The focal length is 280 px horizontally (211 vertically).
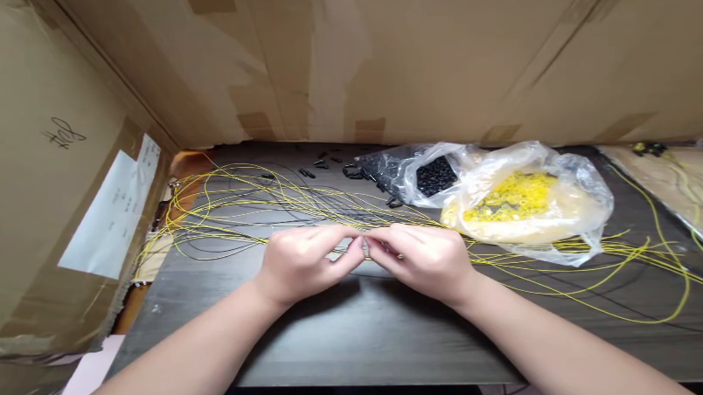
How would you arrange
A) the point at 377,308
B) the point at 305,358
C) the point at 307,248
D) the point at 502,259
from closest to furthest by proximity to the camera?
the point at 307,248, the point at 305,358, the point at 377,308, the point at 502,259

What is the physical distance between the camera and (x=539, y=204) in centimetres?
45.6

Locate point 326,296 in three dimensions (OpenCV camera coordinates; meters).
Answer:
(-0.033, 0.163, 0.346)

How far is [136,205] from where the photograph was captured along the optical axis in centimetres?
38.1

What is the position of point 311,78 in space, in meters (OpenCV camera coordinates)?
(-0.063, -0.243, 0.417)

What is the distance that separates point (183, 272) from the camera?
355mm

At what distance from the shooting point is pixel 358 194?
465 mm

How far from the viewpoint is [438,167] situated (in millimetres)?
504

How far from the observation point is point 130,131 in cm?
39.2

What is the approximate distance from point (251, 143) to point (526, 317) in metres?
0.563

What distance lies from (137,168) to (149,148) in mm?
67

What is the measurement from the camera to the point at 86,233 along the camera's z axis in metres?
0.293

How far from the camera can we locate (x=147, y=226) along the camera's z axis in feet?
1.334

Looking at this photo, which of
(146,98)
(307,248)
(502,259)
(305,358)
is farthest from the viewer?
(146,98)

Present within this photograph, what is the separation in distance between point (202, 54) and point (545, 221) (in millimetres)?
567

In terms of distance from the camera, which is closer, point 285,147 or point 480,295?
point 480,295

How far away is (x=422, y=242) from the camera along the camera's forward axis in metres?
0.260

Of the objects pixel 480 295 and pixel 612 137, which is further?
pixel 612 137

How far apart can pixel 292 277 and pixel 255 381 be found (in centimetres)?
14.9

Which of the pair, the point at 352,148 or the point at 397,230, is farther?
the point at 352,148

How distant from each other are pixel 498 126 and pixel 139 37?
0.581m

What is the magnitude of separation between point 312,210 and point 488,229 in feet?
0.838

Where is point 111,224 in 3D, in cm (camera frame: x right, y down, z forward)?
(-30.4, 4.5, 32.9)
